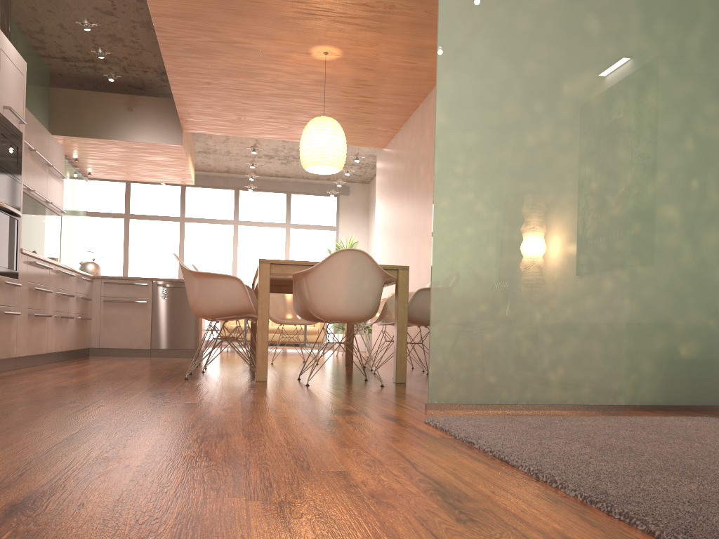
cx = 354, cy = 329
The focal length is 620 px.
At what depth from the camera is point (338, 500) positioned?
1.25 meters

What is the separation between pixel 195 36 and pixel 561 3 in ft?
11.1

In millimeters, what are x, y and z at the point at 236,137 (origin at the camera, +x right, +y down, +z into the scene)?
(-1883, -3058, 9842)

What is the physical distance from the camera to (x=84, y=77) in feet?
25.1

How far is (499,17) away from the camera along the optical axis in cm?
287

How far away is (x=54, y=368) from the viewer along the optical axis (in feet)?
15.6

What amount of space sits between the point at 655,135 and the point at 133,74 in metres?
6.47

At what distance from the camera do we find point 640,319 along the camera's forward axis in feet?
9.85

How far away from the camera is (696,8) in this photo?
3.06m

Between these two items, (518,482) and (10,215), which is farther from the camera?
(10,215)

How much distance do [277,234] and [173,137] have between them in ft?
15.4

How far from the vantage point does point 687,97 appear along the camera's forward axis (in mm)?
3051

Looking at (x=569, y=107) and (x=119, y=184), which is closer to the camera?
(x=569, y=107)

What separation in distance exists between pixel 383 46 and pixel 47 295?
3.56 meters

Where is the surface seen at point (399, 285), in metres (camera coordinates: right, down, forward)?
(0.30, -0.31, 4.26)

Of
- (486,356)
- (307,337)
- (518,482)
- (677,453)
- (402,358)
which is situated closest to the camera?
(518,482)

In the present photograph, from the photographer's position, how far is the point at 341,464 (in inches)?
62.5

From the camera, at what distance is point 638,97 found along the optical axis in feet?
9.84

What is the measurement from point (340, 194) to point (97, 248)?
15.8 ft

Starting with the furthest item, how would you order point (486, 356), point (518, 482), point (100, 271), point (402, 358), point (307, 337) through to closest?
point (307, 337) > point (100, 271) > point (402, 358) > point (486, 356) > point (518, 482)

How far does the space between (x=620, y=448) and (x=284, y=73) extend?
516cm

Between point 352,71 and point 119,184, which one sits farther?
point 119,184

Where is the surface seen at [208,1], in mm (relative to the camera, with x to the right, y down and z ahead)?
(-1099, -2460, 4646)
